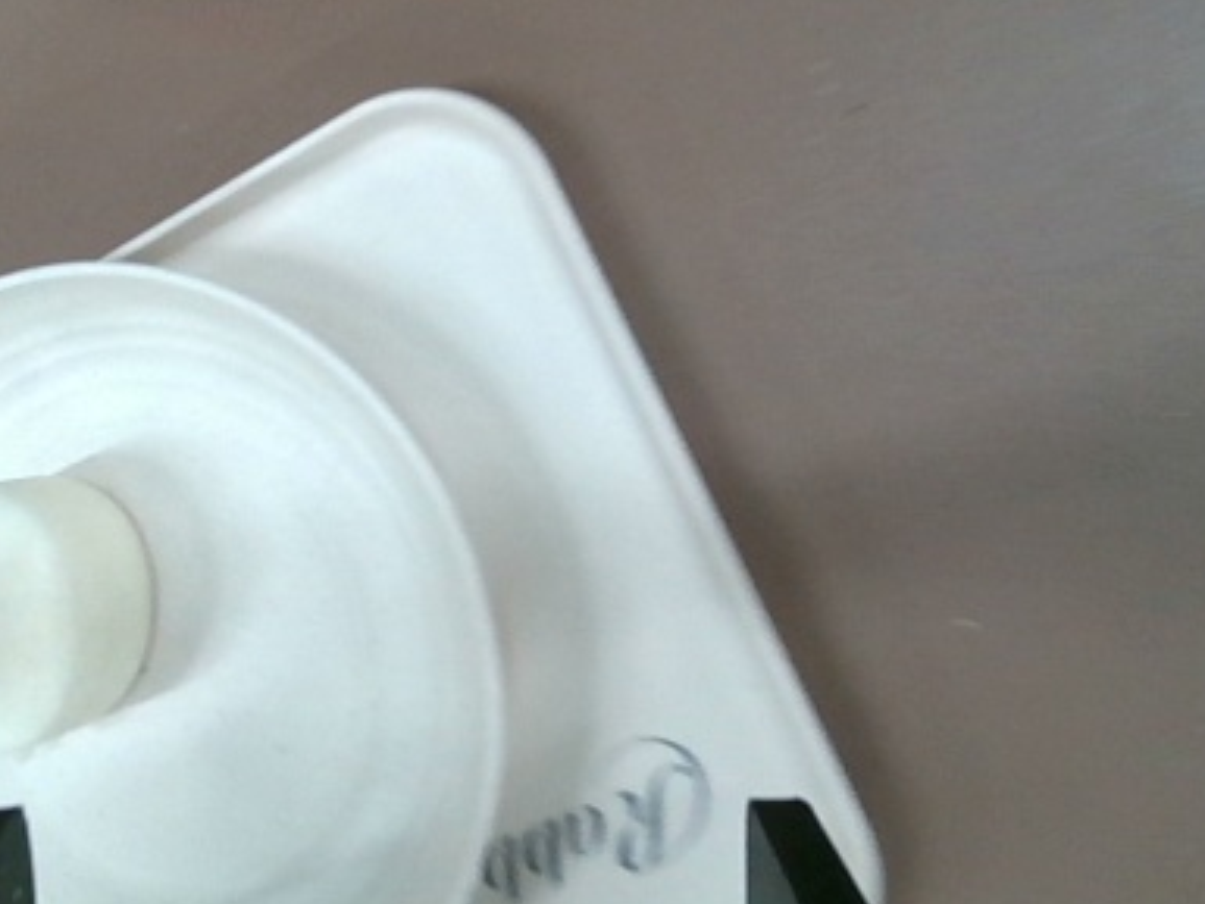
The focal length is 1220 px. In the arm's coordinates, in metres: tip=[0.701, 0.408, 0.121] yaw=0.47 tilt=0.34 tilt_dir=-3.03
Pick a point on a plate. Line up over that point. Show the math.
Plate: at (276, 570)
Spot straight below the gripper: (576, 651)
Offset right in the picture ≈ -0.073 m
Offset up in the picture ≈ 0.016 m
Picture right, in the arm's axes = (cos(yaw), sin(yaw)) = (cos(0.47), sin(0.47)) = (0.892, 0.453)
Picture up, in the arm's axes = (-sin(yaw), cos(yaw)) = (-0.453, 0.892)
Move = offset right × picture right + offset up × picture up = -0.073 × (0.892, 0.453) + 0.016 × (-0.453, 0.892) = (-0.072, -0.019) m
Target = tip + move = (0.701, 0.408) + (-0.072, -0.019) = (0.629, 0.389) m
Distance to move = √((-0.072)² + (-0.019)²) = 0.074 m
Lined up already (within 0.02 m)? 0.074 ≥ 0.02, so no
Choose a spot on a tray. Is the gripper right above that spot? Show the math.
Tray: at (636, 539)
Spot straight below the gripper: (576, 651)
Offset right in the picture ≈ 0.013 m
Offset up in the picture ≈ 0.026 m
Picture right, in the arm's axes = (cos(yaw), sin(yaw)) = (cos(0.47), sin(0.47)) = (0.892, 0.453)
Picture up, in the arm's axes = (-sin(yaw), cos(yaw)) = (-0.453, 0.892)
Move = offset right × picture right + offset up × picture up = 0.013 × (0.892, 0.453) + 0.026 × (-0.453, 0.892) = (0.000, 0.029) m
Target = tip + move = (0.701, 0.408) + (0.000, 0.029) = (0.701, 0.437) m
Distance to move = √(0.000² + 0.029²) = 0.029 m
Lined up (within 0.02 m)? 0.029 ≥ 0.02, so no
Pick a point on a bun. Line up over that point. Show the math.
Bun: at (35, 602)
Spot straight below the gripper: (576, 651)
Offset right in the picture ≈ -0.109 m
Offset up in the picture ≈ 0.014 m
Picture right, in the arm's axes = (cos(yaw), sin(yaw)) = (cos(0.47), sin(0.47)) = (0.892, 0.453)
Picture up, in the arm's axes = (-sin(yaw), cos(yaw)) = (-0.453, 0.892)
Move = offset right × picture right + offset up × picture up = -0.109 × (0.892, 0.453) + 0.014 × (-0.453, 0.892) = (-0.104, -0.037) m
Target = tip + move = (0.701, 0.408) + (-0.104, -0.037) = (0.597, 0.371) m
Distance to move = √((-0.104)² + (-0.037)²) = 0.110 m
Lined up already (within 0.02 m)? 0.110 ≥ 0.02, so no
